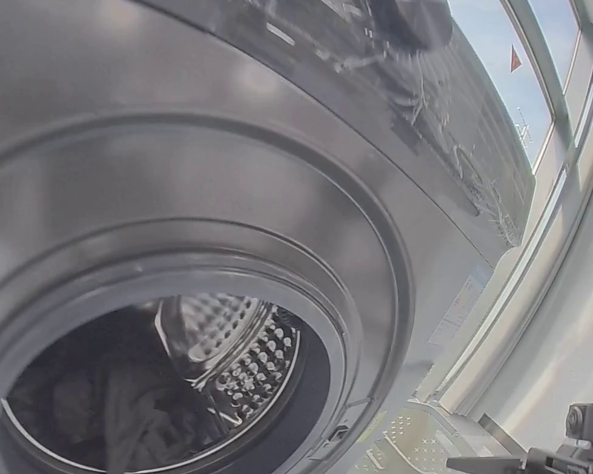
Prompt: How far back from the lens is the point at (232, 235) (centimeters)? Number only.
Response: 16.7

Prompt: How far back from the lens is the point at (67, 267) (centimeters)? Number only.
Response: 12.2

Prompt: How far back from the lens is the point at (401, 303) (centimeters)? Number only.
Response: 26.4

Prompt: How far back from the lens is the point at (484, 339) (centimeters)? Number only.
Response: 183.0

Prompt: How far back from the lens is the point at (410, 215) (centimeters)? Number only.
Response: 22.1

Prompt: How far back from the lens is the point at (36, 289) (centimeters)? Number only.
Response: 11.5

